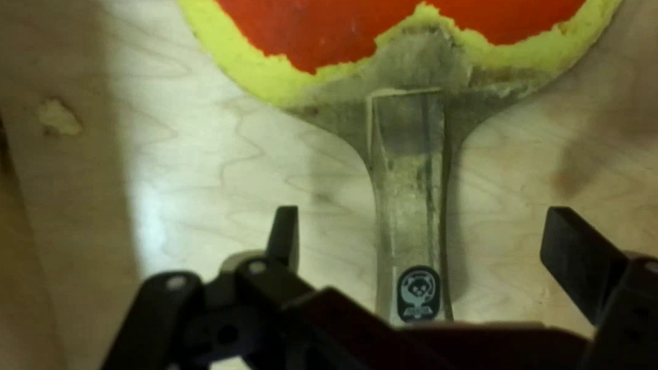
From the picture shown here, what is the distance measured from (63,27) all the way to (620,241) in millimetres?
221

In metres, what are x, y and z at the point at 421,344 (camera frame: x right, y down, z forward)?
(0.016, 0.028, 0.080)

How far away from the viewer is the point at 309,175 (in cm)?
16.9

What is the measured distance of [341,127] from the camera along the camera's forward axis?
15.1 centimetres

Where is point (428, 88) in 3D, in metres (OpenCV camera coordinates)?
(0.032, -0.031, 0.145)

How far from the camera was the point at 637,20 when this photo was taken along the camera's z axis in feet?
0.490

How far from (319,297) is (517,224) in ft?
0.378

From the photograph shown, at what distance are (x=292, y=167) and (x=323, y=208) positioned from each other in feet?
0.067

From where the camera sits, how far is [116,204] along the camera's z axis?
0.562 ft

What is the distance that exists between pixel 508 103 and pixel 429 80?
0.029m

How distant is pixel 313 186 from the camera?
0.171 metres

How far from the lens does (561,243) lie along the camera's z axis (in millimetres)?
146

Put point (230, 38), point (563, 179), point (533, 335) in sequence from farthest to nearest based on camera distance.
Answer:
point (563, 179)
point (230, 38)
point (533, 335)

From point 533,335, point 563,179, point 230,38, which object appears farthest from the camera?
point 563,179

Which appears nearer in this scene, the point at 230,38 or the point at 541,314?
the point at 230,38

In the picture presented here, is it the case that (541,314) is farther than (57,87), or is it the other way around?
(541,314)

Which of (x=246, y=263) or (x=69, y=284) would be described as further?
(x=69, y=284)

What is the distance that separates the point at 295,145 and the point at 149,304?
0.080 meters

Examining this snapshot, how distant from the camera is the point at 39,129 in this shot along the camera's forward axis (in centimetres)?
15.8

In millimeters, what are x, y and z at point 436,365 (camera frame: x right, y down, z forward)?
(18, 30, 75)

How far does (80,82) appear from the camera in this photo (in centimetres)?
15.2

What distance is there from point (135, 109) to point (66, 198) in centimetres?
4.5

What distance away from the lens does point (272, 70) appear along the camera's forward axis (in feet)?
0.461
